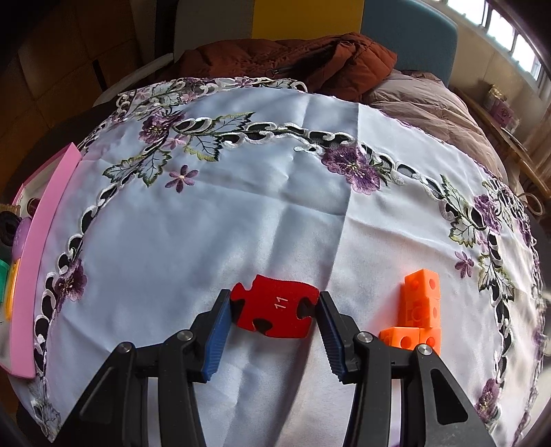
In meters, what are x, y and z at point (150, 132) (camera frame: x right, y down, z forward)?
(-0.153, -0.134, 0.204)

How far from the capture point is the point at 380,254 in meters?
0.14

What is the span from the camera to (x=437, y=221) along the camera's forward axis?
0.15 meters

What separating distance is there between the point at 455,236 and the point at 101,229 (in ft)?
1.05

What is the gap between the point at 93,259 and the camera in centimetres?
12.2

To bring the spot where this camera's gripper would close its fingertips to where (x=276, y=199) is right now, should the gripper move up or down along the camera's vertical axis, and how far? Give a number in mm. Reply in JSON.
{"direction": "up", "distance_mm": 67}

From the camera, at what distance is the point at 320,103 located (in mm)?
229

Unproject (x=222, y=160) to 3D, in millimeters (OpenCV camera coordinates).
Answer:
(-45, -70, 171)

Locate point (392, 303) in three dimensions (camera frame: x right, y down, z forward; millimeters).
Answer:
(80, 42, 123)

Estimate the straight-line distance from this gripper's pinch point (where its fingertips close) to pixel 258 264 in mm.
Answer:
24

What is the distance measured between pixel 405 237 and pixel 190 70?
63.6cm

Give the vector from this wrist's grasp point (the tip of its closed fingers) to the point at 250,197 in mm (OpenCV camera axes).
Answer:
(-19, -69, 25)

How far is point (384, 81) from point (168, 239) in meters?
0.56

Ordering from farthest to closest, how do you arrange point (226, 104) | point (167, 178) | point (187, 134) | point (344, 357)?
point (226, 104), point (187, 134), point (167, 178), point (344, 357)

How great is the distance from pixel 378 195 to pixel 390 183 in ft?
0.08

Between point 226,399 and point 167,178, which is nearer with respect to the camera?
point 226,399

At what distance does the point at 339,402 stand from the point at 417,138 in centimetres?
31.1

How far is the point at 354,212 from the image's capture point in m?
0.15

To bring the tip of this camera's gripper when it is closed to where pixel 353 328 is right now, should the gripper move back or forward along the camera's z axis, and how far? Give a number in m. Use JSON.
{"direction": "back", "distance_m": 0.045}

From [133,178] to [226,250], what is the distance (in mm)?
119

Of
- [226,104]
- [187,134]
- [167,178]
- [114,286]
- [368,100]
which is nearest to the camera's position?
[114,286]

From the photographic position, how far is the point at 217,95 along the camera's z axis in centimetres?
23.4

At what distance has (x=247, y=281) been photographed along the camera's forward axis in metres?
0.13

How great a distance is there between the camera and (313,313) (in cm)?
11.1

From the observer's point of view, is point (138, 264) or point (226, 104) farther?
point (226, 104)

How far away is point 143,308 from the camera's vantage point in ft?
0.37

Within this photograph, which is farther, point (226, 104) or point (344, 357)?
point (226, 104)
